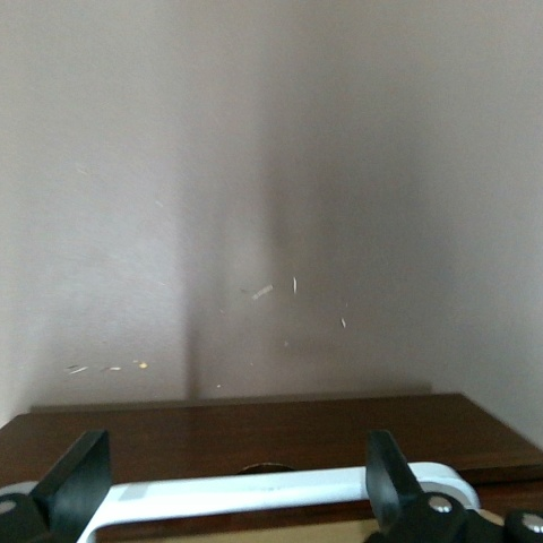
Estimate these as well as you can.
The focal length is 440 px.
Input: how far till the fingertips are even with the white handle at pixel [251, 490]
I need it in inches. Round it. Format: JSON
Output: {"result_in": 1}
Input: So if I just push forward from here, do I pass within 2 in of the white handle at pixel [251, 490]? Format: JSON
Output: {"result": true}
